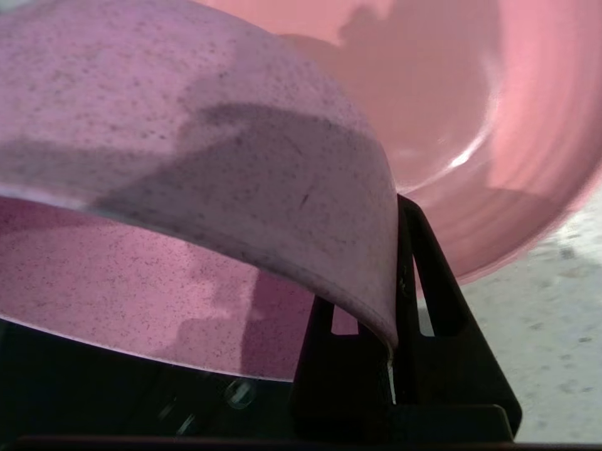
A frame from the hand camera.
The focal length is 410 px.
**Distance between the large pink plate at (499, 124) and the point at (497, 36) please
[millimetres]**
Close to 35 millimetres.

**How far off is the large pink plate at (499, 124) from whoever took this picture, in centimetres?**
Roughly 15.7 centimetres from the viewpoint.

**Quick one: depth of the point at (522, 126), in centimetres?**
I'd estimate 15.1 centimetres.

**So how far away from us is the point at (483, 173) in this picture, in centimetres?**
Around 15.9 centimetres.

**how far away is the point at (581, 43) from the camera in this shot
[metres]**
0.135 metres from the camera.

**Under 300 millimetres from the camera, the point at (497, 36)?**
yes

